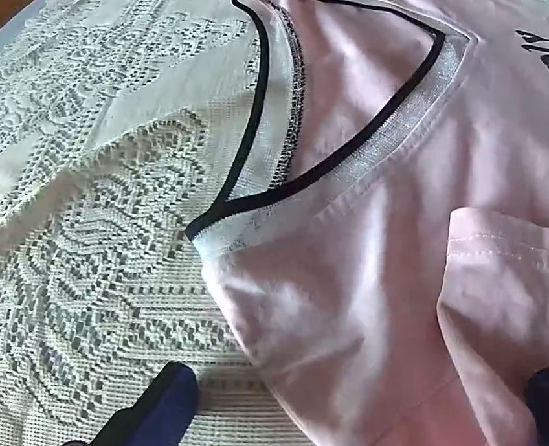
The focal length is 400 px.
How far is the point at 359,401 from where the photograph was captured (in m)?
0.108

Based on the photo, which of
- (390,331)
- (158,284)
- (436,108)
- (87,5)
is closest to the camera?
(390,331)

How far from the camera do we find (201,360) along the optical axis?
12.5cm

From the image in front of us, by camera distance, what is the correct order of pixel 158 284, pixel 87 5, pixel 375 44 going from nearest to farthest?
1. pixel 158 284
2. pixel 375 44
3. pixel 87 5

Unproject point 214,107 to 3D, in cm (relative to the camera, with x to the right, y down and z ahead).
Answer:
(-3.2, -5.8, 19.7)

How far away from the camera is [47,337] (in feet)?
0.458

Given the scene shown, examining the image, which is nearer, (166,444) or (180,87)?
(166,444)

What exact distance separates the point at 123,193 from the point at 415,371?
0.141m

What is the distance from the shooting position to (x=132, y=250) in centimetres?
15.5

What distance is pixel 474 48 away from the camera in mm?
204

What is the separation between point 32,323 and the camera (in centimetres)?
14.5

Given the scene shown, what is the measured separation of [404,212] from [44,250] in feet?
0.523

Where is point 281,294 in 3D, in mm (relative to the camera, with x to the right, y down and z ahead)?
(2, 24, 133)

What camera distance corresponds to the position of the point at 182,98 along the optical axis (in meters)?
0.207

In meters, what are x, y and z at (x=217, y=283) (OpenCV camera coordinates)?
(-0.020, 0.021, 0.139)

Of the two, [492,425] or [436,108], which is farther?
[436,108]

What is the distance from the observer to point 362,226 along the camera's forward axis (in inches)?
5.63

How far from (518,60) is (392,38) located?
7.9 cm

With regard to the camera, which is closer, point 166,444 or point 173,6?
point 166,444

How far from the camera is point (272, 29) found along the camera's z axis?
23.8 cm

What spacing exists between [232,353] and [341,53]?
0.560ft

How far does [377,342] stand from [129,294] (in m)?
0.092

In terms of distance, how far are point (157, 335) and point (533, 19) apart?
0.308 meters
